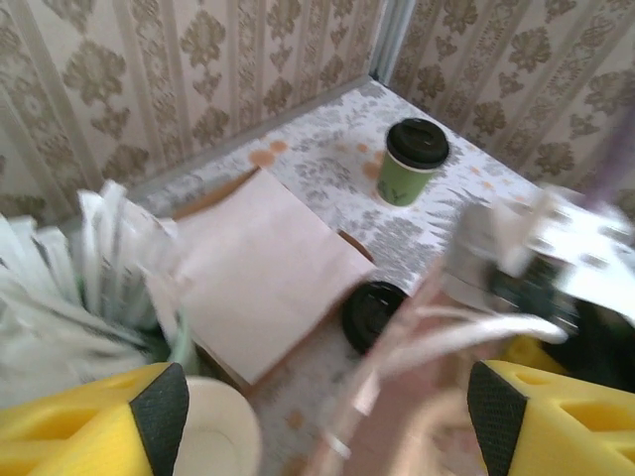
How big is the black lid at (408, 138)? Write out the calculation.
Physical size ≈ 8.2 cm
Edges: (389, 129), (445, 157)
Apparent size = √((445 − 389)² + (157 − 129)²) = 63 px
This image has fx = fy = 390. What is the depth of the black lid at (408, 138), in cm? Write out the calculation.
Depth = focal length × physical size ÷ apparent size = 390 × 8.2 ÷ 63 = 50.8 cm
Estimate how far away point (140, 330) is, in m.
0.321
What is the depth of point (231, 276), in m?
0.434
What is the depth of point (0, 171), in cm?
41.1
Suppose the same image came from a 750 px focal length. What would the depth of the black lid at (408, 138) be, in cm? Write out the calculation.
Depth = focal length × physical size ÷ apparent size = 750 × 8.2 ÷ 63 = 97.6 cm
